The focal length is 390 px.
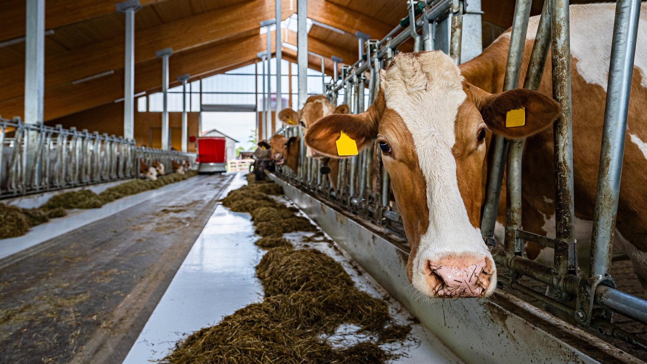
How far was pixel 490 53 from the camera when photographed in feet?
6.50

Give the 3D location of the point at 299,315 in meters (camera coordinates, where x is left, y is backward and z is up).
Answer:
(0.13, -2.12, -0.73)

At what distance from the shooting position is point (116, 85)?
2305 centimetres

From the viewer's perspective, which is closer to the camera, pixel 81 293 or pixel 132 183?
pixel 81 293

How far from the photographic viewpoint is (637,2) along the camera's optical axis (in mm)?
1155

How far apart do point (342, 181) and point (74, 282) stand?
2.79 metres

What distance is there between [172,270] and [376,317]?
1.88m

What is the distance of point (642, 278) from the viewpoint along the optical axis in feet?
5.53

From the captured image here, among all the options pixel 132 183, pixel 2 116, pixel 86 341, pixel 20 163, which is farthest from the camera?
pixel 2 116

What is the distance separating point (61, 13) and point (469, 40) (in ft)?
45.2

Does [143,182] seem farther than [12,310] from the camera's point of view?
Yes

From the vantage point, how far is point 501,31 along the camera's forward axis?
472 inches

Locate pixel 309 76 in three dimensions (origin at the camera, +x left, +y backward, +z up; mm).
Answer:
(1066, -28688, 7828)

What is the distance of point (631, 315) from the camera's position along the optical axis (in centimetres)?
105

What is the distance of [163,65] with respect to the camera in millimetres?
21812

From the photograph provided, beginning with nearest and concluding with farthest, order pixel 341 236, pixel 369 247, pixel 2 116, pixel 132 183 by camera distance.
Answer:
1. pixel 369 247
2. pixel 341 236
3. pixel 132 183
4. pixel 2 116

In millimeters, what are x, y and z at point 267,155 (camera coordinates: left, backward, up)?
(1831, -12625, 877)

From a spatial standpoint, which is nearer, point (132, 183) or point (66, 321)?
point (66, 321)

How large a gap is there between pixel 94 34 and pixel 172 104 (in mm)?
12410

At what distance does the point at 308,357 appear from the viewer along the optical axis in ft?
5.66

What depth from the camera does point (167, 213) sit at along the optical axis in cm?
627

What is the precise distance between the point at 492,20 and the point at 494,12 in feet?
0.63

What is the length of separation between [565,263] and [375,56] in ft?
8.22
